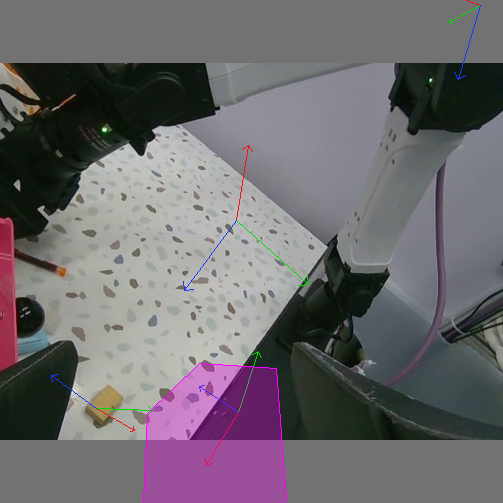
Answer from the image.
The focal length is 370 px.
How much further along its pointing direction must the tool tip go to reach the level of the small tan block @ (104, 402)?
About 81mm.
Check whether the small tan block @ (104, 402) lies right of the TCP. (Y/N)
N.
